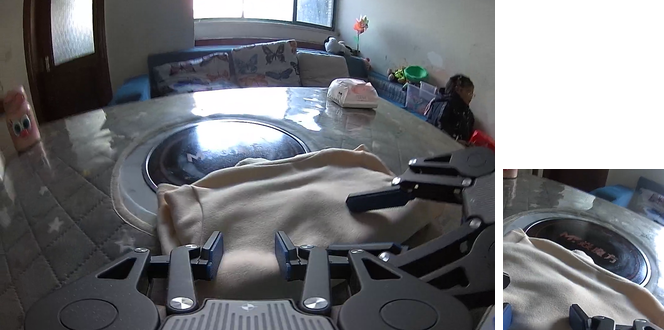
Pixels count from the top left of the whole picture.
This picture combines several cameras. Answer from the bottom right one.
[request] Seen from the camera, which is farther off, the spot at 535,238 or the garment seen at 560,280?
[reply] the spot at 535,238
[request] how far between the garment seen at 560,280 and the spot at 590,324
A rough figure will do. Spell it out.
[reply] eleven centimetres
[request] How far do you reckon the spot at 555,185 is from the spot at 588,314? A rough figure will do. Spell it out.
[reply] sixty centimetres
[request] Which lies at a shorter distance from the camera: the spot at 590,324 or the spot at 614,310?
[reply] the spot at 590,324
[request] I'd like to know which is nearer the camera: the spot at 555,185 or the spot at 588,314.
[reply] the spot at 588,314
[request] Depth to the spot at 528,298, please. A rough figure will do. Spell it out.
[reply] seventeen centimetres
